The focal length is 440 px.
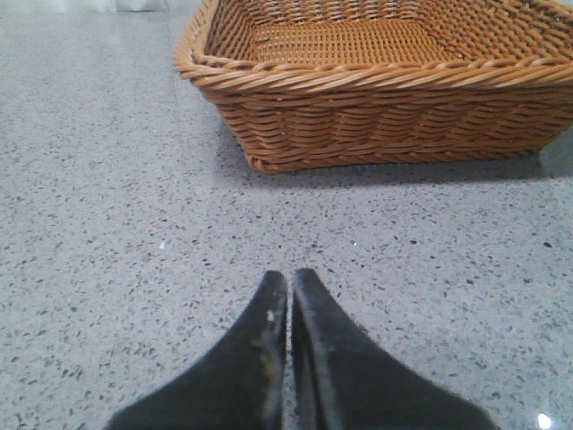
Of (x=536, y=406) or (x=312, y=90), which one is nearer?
(x=536, y=406)

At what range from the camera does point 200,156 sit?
26.4 centimetres

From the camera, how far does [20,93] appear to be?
0.345m

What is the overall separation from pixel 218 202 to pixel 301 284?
129 mm

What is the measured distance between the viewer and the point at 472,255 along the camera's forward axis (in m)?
0.193

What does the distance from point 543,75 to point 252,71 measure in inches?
4.81

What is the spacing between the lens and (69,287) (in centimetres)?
18.0

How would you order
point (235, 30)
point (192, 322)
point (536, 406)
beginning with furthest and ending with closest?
point (235, 30), point (192, 322), point (536, 406)

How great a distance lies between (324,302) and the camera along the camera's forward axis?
3.73 inches

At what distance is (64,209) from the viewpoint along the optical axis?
22.3cm

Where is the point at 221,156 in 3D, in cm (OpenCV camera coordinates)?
(-3.9, -2.5, 26.4)

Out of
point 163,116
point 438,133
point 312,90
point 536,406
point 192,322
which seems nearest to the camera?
point 536,406

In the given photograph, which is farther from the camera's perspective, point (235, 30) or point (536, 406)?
point (235, 30)

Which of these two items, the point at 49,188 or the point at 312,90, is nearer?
the point at 312,90

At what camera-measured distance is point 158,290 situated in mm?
178

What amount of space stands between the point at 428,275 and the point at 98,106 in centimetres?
26.1

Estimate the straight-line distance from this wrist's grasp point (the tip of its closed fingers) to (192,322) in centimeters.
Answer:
6.1

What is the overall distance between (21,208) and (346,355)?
209mm

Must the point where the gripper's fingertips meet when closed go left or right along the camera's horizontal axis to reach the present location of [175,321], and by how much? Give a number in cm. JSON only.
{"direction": "left", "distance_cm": 4.1}

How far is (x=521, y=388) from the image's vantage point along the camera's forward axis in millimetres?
143

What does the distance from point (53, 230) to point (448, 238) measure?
184 millimetres

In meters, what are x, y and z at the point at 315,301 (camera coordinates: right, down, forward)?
(0.006, 0.022, 0.095)

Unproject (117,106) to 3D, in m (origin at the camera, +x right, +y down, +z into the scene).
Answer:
(-0.124, -0.067, 0.325)

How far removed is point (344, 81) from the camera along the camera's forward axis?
18.5 cm

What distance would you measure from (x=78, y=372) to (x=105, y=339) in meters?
0.013

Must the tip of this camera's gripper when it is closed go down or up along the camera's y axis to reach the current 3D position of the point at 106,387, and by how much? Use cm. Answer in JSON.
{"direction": "down", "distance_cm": 2.9}

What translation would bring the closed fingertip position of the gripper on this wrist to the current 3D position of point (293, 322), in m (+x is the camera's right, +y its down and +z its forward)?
(0.002, -0.004, -0.014)
